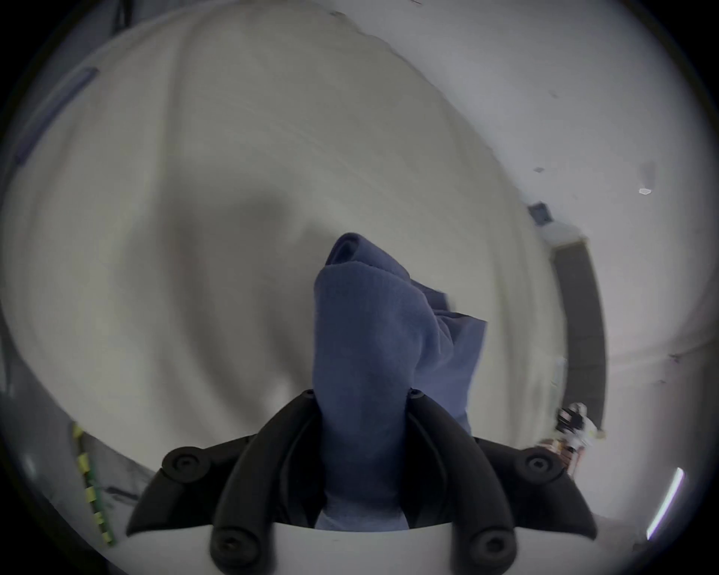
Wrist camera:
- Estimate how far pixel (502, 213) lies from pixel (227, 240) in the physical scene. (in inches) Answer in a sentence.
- That's roughly 18.4 inches.
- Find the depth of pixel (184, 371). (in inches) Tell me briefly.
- Somewhere near 3.3 inches.
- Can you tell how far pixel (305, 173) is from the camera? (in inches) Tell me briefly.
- Around 5.9 inches.
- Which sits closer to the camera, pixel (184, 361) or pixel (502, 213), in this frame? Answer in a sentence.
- Pixel (184, 361) is the nearer one.
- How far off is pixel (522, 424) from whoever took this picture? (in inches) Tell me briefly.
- 12.6 inches, roughly.
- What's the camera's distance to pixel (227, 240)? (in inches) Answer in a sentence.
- That's 4.4 inches.
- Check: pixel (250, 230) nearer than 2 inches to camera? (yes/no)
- No
